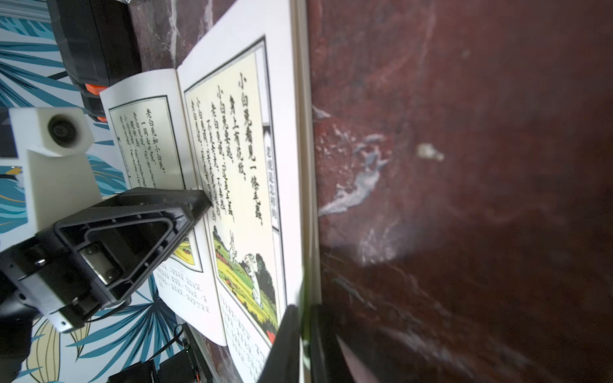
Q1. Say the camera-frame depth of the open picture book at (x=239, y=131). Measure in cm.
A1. 11.3 centimetres.

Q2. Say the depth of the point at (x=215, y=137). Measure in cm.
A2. 13.9 centimetres.

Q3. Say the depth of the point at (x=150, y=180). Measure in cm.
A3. 23.4 centimetres.

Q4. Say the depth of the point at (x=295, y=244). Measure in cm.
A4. 9.5 centimetres.

